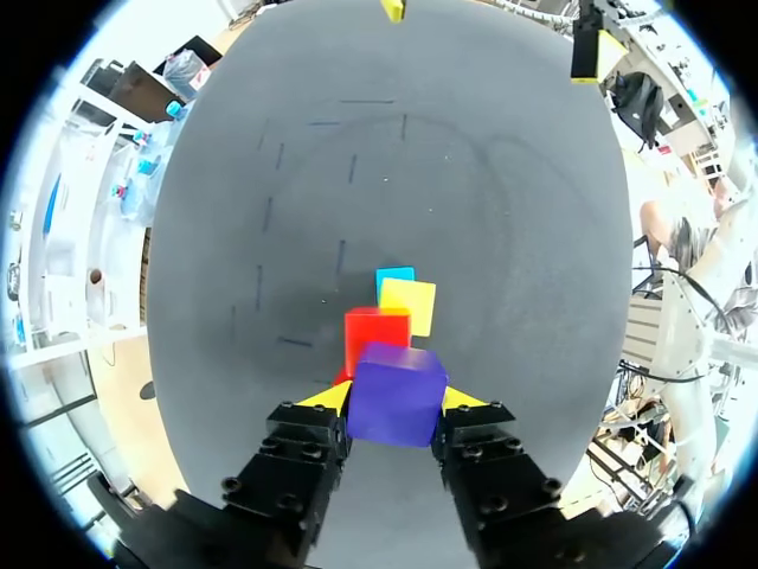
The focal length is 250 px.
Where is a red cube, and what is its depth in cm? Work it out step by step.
Location: (367, 323)
Opposite edges: (346, 342), (409, 342)
Apparent size = 409 − 346 = 63 px
Actual size ≈ 2.8 cm
Distance from the camera = focal length × actual size / apparent size = 250 × 2.8 / 63 = 11.1 cm
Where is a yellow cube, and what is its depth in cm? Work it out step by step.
Location: (411, 295)
Opposite edges: (379, 303), (433, 310)
Apparent size = √((433 − 379)² + (310 − 303)²) = 54 px
Actual size ≈ 3.1 cm
Distance from the camera = focal length × actual size / apparent size = 250 × 3.1 / 54 = 14.4 cm
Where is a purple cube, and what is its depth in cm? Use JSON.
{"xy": [400, 382], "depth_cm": 7.6}
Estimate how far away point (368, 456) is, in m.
0.235
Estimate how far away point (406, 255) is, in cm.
22.7
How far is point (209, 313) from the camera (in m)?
0.230
